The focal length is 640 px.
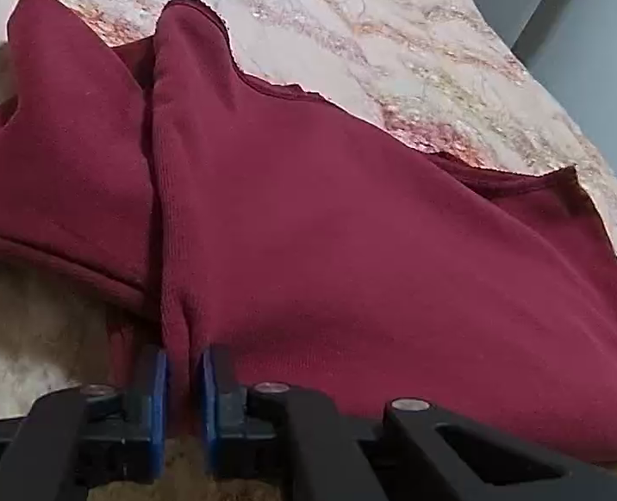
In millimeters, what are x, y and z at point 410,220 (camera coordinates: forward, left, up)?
(334, -54, 15)

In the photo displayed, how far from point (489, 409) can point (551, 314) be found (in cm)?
11.0

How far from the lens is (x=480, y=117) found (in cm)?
75.1

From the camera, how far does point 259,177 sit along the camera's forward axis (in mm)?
279

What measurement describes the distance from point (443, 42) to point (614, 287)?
781mm

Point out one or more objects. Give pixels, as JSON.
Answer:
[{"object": "dark red garment", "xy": [348, 249]}]

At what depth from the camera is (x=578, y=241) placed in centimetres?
47.3

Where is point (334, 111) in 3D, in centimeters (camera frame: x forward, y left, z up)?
(36.7, -1.7, 8.0)

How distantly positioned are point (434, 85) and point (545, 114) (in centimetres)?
33.7

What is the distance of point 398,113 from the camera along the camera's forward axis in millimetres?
589

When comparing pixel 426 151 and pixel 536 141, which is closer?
pixel 426 151

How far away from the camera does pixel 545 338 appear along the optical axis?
308 mm

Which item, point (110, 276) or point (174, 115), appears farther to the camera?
point (174, 115)

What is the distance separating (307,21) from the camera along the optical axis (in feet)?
2.207

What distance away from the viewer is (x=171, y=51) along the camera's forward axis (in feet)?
0.949

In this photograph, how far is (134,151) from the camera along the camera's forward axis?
0.229m

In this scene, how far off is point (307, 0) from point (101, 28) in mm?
453

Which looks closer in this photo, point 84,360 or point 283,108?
point 84,360
